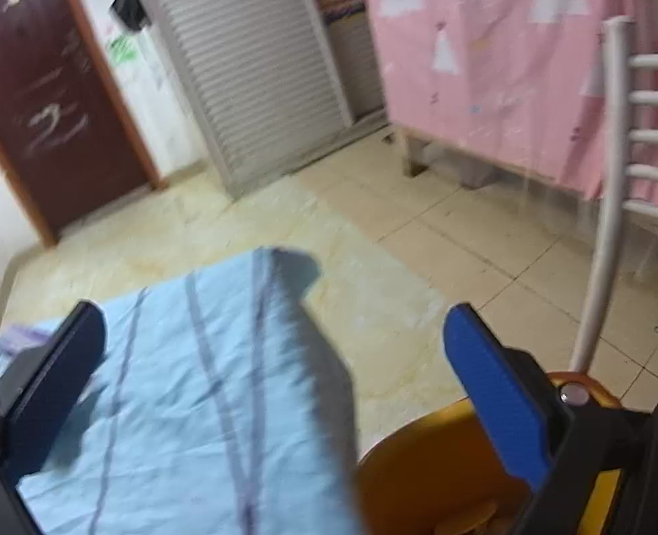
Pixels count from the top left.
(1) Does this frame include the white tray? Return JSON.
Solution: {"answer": false}
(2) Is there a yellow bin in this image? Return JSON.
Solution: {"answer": true}
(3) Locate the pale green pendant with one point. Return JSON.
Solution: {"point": null}
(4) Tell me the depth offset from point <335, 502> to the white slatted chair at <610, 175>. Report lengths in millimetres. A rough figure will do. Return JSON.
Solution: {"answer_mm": 180}
